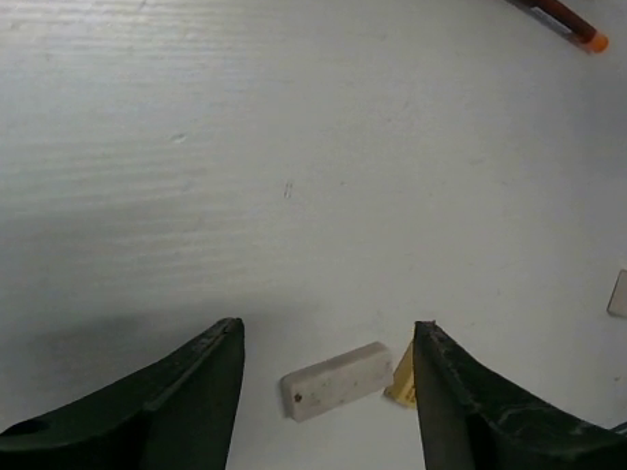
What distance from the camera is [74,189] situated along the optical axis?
0.632 feet

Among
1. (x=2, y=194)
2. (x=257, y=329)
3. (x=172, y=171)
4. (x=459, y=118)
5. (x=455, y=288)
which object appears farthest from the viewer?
(x=455, y=288)

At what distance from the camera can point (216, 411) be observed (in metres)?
0.122

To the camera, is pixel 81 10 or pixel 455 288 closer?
pixel 81 10

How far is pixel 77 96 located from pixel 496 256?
21.7cm

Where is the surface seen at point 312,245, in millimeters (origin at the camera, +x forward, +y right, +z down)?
(239, 0, 5)

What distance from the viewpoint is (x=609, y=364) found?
367 millimetres

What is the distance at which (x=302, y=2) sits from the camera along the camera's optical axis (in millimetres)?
216

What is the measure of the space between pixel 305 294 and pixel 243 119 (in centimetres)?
8.0

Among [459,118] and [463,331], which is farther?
[463,331]

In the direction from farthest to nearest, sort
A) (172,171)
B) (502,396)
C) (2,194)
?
1. (172,171)
2. (2,194)
3. (502,396)

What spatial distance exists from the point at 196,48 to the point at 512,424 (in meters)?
0.174

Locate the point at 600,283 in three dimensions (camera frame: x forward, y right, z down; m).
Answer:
(0.341, 0.190, 0.032)

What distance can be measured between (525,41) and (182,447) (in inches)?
10.09

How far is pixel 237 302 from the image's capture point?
0.228 m

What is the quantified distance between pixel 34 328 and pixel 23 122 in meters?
0.072

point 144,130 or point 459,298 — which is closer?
point 144,130

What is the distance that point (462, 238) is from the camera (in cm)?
27.8

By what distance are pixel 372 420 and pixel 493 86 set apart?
18.1 centimetres

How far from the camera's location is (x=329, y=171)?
23.6cm

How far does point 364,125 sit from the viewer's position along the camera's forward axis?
0.783 feet

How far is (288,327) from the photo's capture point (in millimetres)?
242

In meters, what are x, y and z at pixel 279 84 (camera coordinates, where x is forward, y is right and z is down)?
(0.218, -0.013, -0.060)
